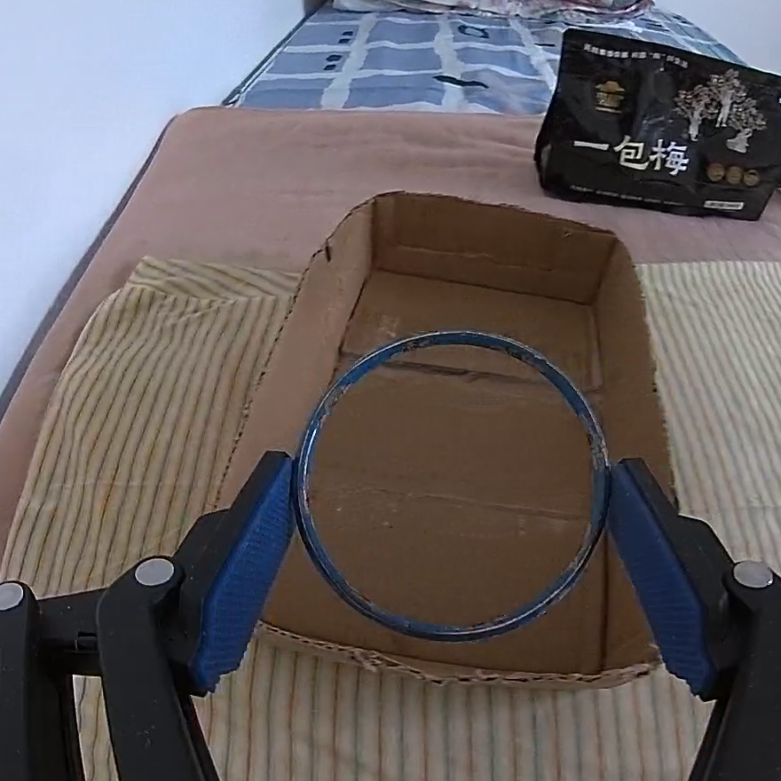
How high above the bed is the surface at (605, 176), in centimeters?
2.1 cm
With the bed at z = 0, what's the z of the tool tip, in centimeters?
12.9 cm
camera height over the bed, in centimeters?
24.6 cm
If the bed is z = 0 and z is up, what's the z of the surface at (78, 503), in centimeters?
0.0 cm
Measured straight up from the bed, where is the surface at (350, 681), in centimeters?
0.0 cm
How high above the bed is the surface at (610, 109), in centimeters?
7.8 cm
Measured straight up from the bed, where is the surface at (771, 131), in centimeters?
8.7 cm
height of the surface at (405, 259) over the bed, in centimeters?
1.6 cm
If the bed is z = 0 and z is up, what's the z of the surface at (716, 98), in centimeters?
10.4 cm
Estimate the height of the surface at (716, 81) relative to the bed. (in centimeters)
11.9 cm
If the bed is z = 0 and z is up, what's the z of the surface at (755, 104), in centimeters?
10.7 cm
